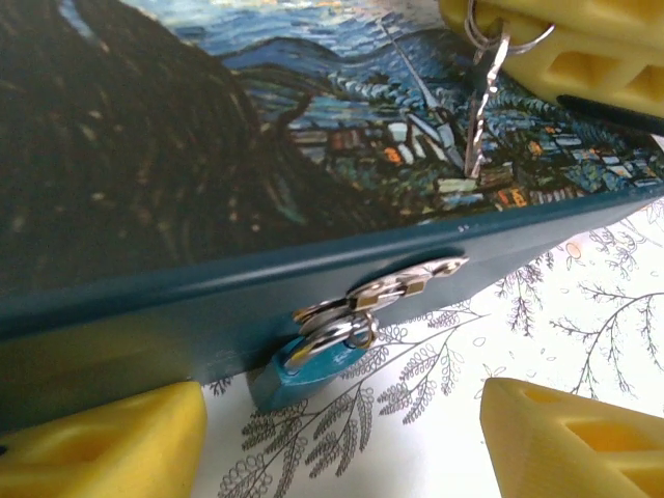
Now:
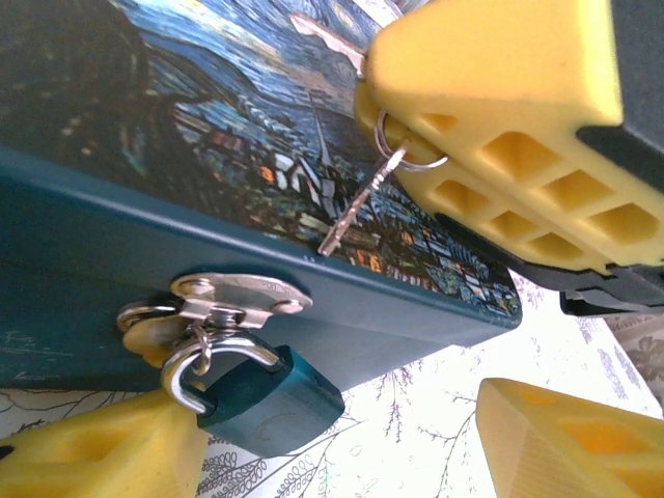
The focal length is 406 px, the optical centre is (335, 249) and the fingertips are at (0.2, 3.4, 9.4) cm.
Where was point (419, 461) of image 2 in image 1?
[553, 354]
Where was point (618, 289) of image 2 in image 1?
out of view
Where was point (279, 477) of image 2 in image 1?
[402, 361]
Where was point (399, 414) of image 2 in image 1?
[527, 309]
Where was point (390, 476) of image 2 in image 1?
[520, 366]
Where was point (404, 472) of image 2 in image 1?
[535, 363]
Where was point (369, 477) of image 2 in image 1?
[496, 366]
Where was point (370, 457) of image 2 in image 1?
[496, 347]
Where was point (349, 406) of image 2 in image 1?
[468, 301]
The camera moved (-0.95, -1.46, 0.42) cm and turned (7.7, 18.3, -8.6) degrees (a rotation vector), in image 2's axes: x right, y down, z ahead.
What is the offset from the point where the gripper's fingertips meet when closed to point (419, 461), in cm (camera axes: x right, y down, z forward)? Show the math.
Match in image 1: (553, 354)
Lens distortion: small
With the camera's turn undone = (553, 354) rotated by (-7.7, -18.3, 8.6) degrees = (392, 421)
Shift in y = 421 − 461 = -40 px
Pixels from centre = 421 − 249 = 172 px
Depth = (focal length × move down − pixels from centre × move ahead) / shift = (406 × (-1.46) − 172 × 0.42) / (-40) = (-592.76 − 72.24) / (-40) = -665 / (-40) = 16.6 cm
Right of the camera = (x − centre x) × depth / focal length = (419 − 335) × 16.6 / 406 = 3.4 cm
Down from the camera = (y − centre y) × depth / focal length = (461 − 249) × 16.6 / 406 = 8.7 cm
Offset = (right, down, depth) − fingertips = (3.4, 8.7, 16.6) − (0.2, 3.4, 9.4) = (3.2, 5.3, 7.2) cm
Between the fingers? no
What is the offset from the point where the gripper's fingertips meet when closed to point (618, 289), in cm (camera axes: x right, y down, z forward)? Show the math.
Match in image 1: out of view, so can't triangulate
Depth ≈ 8.4 cm
Right of the camera = (x − centre x) × depth / focal length = (618 − 335) × 8.4 / 406 = 5.9 cm
Down from the camera = (y − centre y) × depth / focal length = (289 − 249) × 8.4 / 406 = 0.8 cm
Offset = (right, down, depth) − fingertips = (5.9, 0.8, 8.4) − (0.2, 3.4, 9.4) = (5.7, -2.6, -1.0) cm
Between the fingers? no
